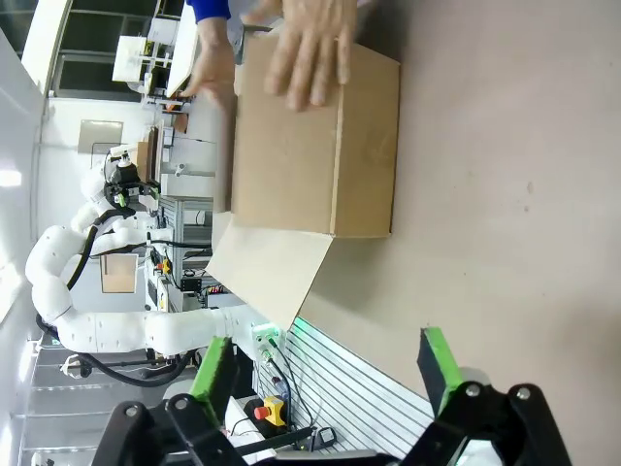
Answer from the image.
What depth would a depth sensor at the camera report for pixel column 495, row 154, in meters? Leave out the unit.
0.34
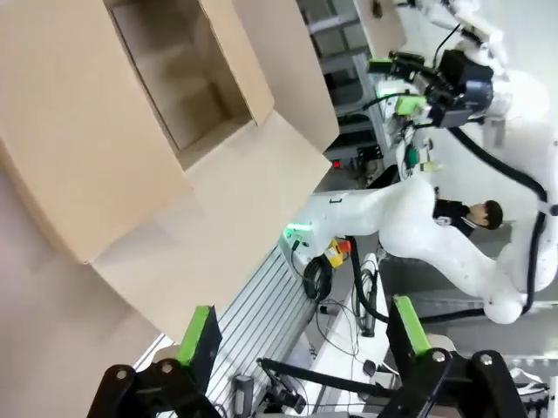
What depth would a depth sensor at the camera report for pixel column 65, row 284, in meters? Leave out the unit.
0.34
